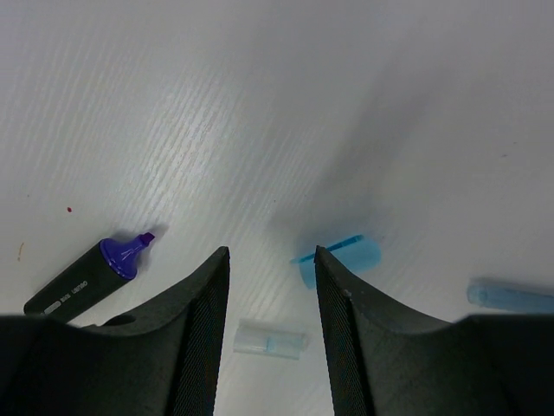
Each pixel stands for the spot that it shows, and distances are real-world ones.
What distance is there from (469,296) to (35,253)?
251mm

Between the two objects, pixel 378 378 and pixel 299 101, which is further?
pixel 299 101

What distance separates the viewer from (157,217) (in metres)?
0.188

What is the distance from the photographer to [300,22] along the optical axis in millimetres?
156

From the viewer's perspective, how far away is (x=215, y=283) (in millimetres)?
110

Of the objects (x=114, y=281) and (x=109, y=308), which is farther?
(x=109, y=308)

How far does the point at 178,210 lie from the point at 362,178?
9.9 cm

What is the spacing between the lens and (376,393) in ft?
0.210

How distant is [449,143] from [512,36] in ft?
0.169

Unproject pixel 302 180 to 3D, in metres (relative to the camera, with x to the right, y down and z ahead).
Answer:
(0.014, -0.015, 0.175)

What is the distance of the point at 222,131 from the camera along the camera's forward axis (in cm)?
17.2

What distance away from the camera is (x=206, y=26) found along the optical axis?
16.0cm

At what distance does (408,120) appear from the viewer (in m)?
0.163

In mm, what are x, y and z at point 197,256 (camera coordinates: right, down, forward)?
(-44, 27, 192)

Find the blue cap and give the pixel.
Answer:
(342, 256)

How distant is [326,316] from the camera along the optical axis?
0.112 metres

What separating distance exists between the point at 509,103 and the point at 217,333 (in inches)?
6.45
